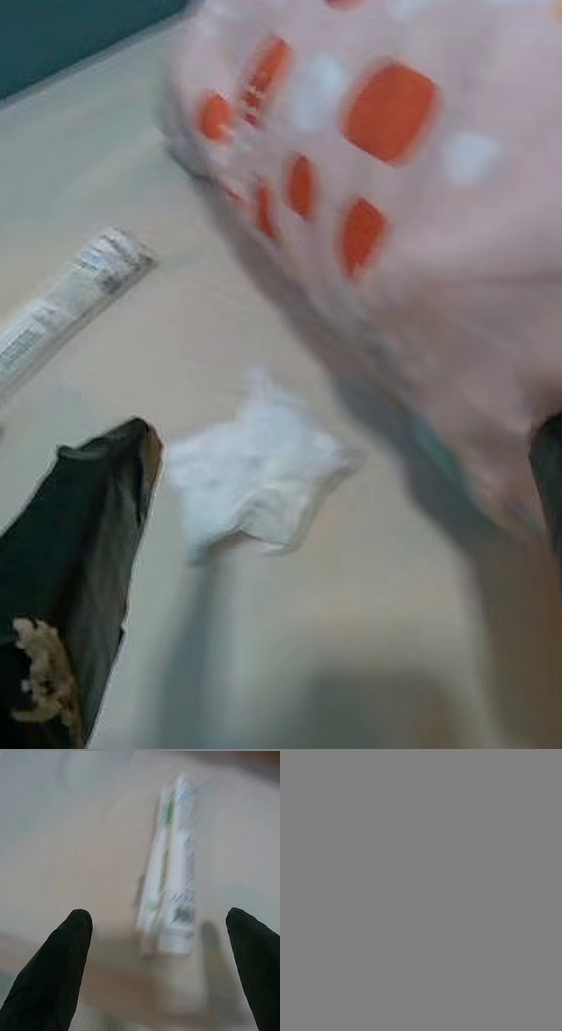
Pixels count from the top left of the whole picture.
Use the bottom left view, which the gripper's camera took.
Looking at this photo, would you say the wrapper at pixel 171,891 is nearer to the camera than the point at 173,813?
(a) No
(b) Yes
(b) Yes
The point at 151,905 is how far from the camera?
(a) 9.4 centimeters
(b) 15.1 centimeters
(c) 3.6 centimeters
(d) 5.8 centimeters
(b) 15.1 centimeters
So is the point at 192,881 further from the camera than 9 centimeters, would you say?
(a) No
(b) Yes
(b) Yes
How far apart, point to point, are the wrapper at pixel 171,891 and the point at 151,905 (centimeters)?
1.6 centimeters
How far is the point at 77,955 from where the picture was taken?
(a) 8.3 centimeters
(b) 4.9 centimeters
(a) 8.3 centimeters
